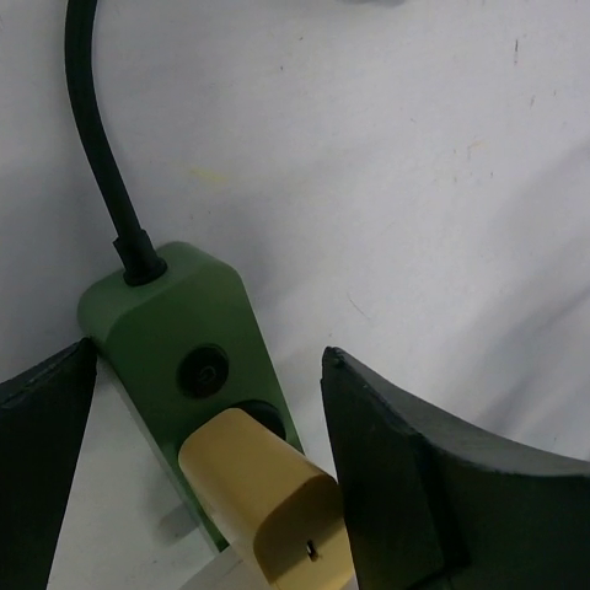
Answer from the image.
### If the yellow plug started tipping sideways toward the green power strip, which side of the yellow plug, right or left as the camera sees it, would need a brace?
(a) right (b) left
(b)

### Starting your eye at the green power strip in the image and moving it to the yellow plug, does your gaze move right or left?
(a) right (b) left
(a)

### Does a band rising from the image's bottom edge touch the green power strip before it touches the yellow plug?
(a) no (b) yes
(a)

